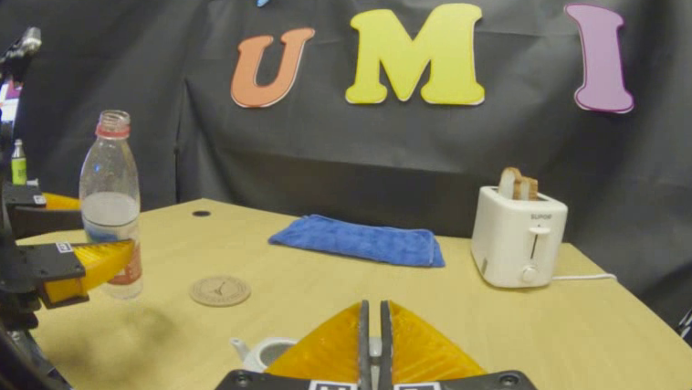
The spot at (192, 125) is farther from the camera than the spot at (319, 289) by 0.685 metres.
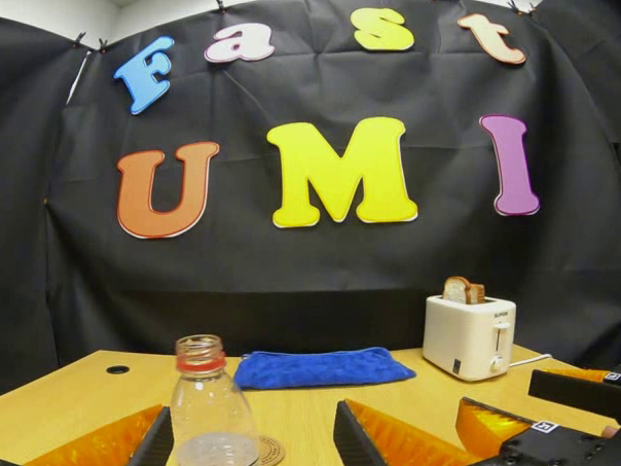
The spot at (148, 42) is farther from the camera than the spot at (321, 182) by 0.149 metres.
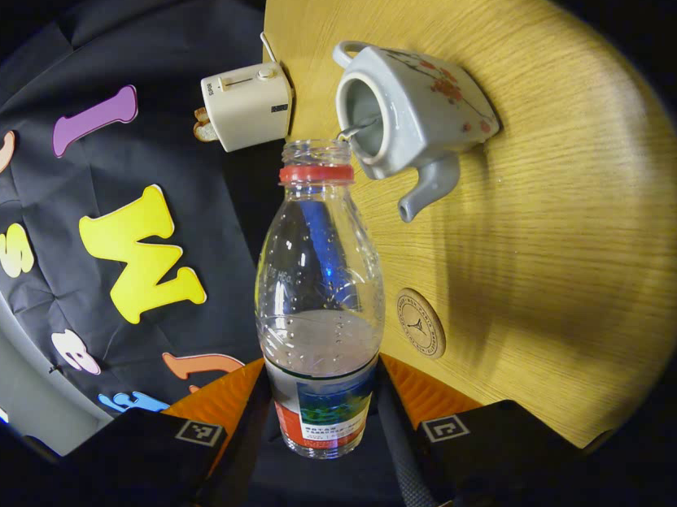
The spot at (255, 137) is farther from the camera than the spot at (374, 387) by 0.283 metres.
